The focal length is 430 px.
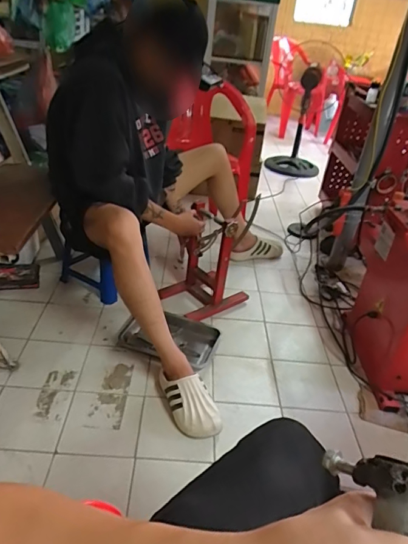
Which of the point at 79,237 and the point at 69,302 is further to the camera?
the point at 69,302

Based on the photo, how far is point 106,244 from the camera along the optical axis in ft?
3.53

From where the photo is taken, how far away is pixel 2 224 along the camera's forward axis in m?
1.08

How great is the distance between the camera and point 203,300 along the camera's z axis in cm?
162.5

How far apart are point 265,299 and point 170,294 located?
36.0cm

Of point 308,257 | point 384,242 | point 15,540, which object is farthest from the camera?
point 308,257

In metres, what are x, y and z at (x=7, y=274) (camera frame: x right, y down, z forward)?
(-0.700, 0.008, 1.533)

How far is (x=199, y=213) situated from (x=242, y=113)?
0.63 m

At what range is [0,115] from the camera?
137.3 centimetres

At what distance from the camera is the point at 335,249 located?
180.5cm

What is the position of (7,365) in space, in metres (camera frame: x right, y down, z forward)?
(-0.562, 0.268, 1.231)

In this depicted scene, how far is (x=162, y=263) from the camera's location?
179.5cm

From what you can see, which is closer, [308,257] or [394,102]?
[394,102]

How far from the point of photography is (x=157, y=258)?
1809 mm

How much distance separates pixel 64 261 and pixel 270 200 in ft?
4.08

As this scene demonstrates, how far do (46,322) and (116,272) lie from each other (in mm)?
452

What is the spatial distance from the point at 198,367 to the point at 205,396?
0.17 metres

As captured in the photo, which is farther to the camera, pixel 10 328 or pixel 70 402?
pixel 10 328

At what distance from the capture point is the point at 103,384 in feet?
4.05

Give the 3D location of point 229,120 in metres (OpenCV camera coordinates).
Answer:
(0.126, -0.737, 2.093)

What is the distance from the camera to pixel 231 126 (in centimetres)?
212.9

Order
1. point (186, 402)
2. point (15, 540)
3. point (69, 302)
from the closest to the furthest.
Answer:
point (15, 540)
point (186, 402)
point (69, 302)

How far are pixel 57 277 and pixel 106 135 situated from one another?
2.132ft
